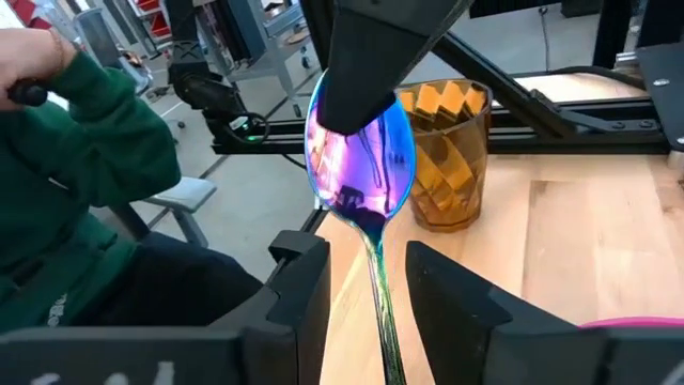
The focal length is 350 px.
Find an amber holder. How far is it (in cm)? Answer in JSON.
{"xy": [449, 155], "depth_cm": 26.3}
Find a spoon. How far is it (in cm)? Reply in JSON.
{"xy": [362, 160], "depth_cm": 11.5}
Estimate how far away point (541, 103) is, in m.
0.33
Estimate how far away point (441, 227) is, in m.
0.31
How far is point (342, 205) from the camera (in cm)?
11.4
